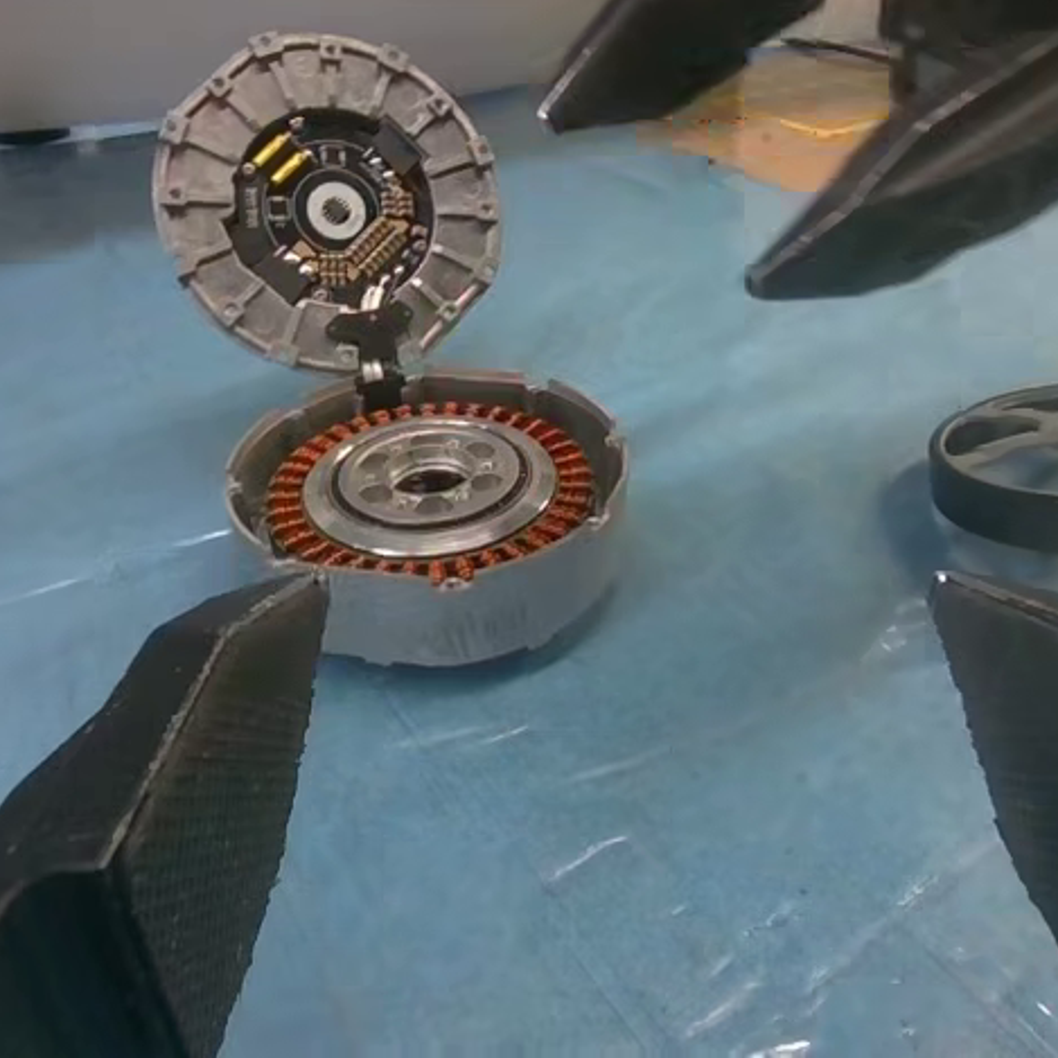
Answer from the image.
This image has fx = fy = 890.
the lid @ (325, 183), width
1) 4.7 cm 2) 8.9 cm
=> 2
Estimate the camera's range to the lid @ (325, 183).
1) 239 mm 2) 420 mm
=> 1
